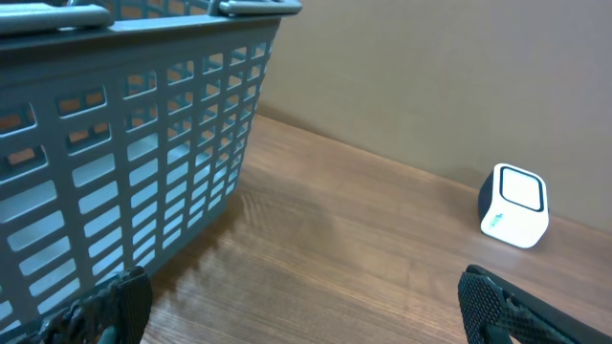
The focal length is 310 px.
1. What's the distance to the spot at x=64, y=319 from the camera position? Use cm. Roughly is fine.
6 cm.
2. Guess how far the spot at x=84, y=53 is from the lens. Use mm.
Close to 143 mm.
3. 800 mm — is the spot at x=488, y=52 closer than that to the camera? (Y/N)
Y
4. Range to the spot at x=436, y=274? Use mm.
About 432 mm from the camera.
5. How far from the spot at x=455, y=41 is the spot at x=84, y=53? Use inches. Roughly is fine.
I'd say 22 in.
